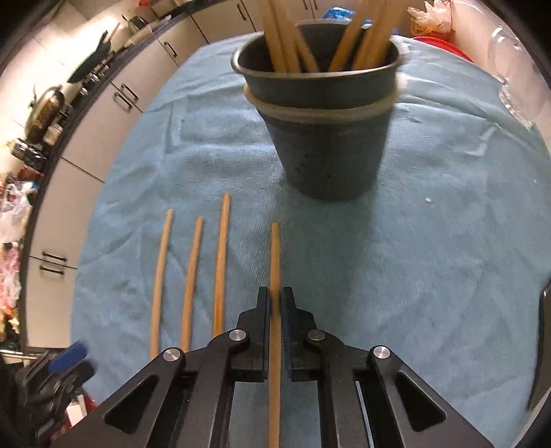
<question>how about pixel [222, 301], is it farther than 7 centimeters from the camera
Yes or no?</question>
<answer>yes</answer>
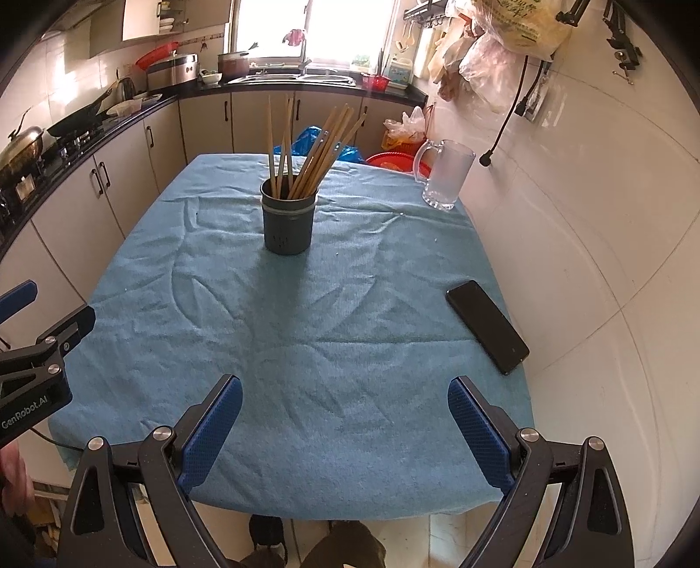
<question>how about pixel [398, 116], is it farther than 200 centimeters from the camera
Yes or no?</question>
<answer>no</answer>
